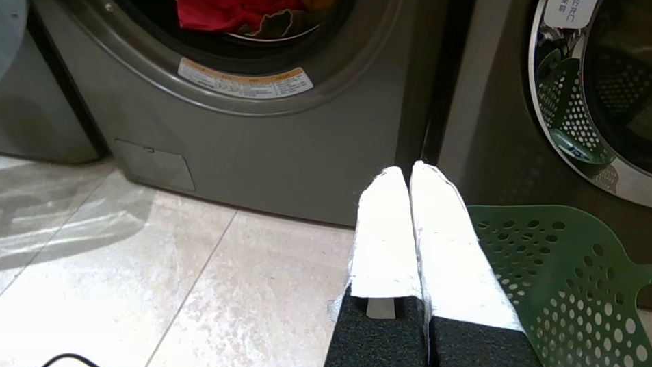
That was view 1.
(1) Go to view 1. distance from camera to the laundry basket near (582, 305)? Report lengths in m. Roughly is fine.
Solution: 0.63 metres, roughly.
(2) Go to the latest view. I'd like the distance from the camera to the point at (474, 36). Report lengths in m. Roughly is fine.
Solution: Close to 0.57 metres.
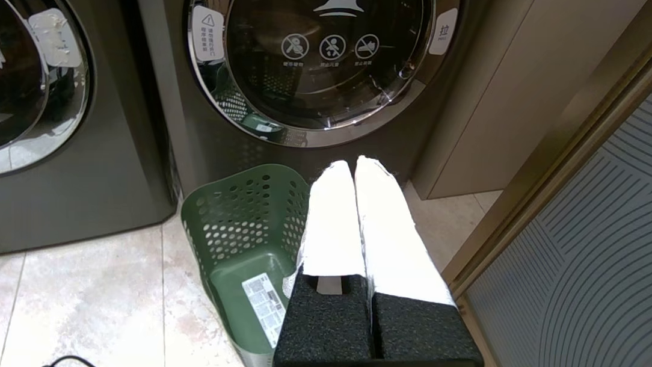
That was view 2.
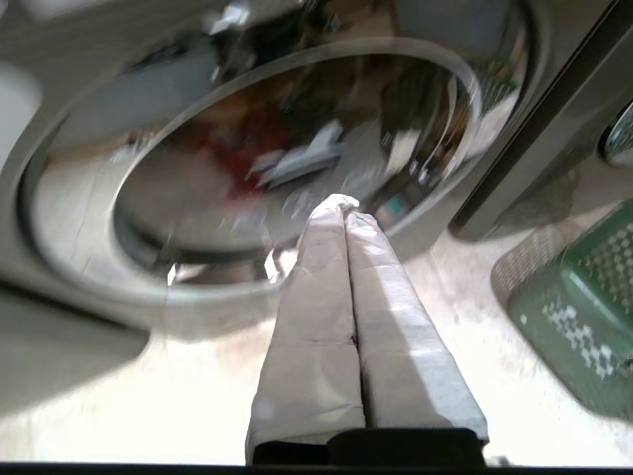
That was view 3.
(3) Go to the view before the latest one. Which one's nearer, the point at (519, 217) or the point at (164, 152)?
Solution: The nearer one is the point at (519, 217).
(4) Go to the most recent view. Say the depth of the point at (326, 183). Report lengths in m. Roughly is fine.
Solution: It's roughly 0.46 metres from the lens.
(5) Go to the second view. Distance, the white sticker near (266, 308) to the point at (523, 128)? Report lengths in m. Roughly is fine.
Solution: Close to 0.82 metres.
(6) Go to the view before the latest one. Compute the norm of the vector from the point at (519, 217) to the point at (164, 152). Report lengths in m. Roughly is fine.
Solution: Roughly 0.78 metres in a straight line.
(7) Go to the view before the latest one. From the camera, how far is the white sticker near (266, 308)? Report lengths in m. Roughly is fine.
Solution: 0.96 metres or so.
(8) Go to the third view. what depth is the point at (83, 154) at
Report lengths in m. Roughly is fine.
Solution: About 0.24 metres from the camera.
